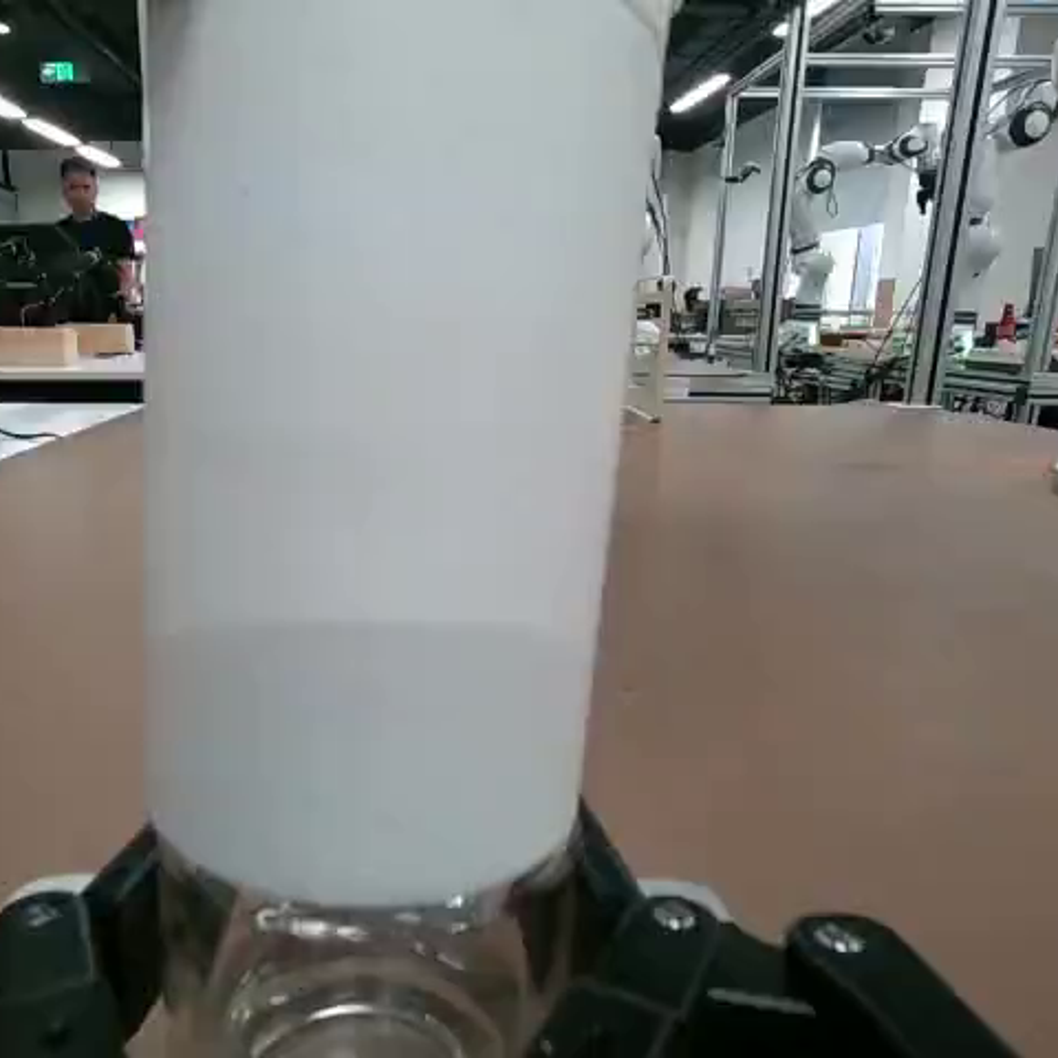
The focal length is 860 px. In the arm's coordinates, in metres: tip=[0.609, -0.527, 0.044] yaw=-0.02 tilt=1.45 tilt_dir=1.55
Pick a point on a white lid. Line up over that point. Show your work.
White lid: at (384, 439)
Spot straight below the gripper: (388, 1037)
Gap right in the image ≈ 0.005 m
Gap up in the image ≈ -0.056 m, after correcting for the viewing angle (in raw pixels, the point is above the landing spot)
Image right, in the arm's axes = (cos(yaw), sin(yaw)) = (cos(-0.02), sin(-0.02)) = (1.000, -0.020)
Image up, in the arm's axes = (-sin(yaw), cos(yaw)) = (0.020, 1.000)
Move = gap right × image right + gap up × image up = 0.005 × (1.000, -0.020) + (-0.056) × (0.020, 1.000) = (0.004, -0.056) m
New position = tip + move = (0.609, -0.527) + (0.004, -0.056) = (0.613, -0.583) m
Length of the move = √(0.004² + (-0.056)²) = 0.056 m
Lined up before moving (within 0.02 m)? 0.056 ≥ 0.02, so no
